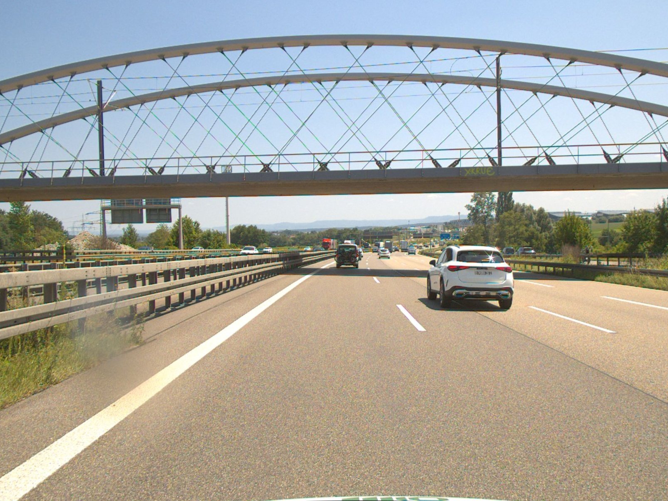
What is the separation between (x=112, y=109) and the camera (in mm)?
56363

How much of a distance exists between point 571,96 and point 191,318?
104ft

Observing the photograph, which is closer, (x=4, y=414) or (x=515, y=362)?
(x=4, y=414)

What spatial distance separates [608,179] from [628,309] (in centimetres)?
2591

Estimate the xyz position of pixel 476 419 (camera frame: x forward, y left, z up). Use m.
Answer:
(6.02, -1.28, -1.45)

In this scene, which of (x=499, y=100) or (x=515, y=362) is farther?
(x=499, y=100)

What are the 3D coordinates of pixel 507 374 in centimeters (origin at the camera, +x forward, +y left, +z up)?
(822, -214, -146)

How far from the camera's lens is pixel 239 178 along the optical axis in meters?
43.0

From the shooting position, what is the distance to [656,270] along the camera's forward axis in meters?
30.0

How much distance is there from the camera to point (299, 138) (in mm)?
42977

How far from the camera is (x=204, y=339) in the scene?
11.4 metres

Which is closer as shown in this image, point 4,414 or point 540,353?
point 4,414

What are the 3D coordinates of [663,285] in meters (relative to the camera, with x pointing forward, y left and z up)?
(28.40, -14.13, -1.44)

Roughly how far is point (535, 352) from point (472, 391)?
11.2 feet

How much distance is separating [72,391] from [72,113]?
5432 cm

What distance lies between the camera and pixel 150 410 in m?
6.35

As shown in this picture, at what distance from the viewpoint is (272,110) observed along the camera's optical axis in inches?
1703

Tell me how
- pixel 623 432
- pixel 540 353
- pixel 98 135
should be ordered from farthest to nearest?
pixel 98 135 > pixel 540 353 > pixel 623 432

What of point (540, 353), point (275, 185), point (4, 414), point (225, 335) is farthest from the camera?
point (275, 185)

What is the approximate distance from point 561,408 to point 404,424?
1.68 metres

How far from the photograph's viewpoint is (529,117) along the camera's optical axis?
49.0 meters

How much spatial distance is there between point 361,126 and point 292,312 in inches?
1098

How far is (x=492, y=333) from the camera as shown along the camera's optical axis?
12360mm
